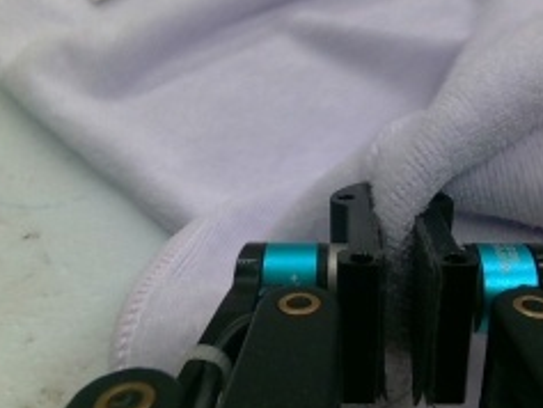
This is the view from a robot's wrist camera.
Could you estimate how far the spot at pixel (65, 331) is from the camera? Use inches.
6.2 in
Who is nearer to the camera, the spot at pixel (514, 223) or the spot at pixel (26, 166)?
the spot at pixel (514, 223)
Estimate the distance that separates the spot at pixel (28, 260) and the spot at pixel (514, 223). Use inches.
5.8 in
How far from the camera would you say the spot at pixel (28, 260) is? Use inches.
6.7 in
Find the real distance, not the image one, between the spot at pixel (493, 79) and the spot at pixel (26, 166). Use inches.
6.4 in
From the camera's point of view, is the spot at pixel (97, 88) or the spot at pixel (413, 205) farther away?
the spot at pixel (97, 88)
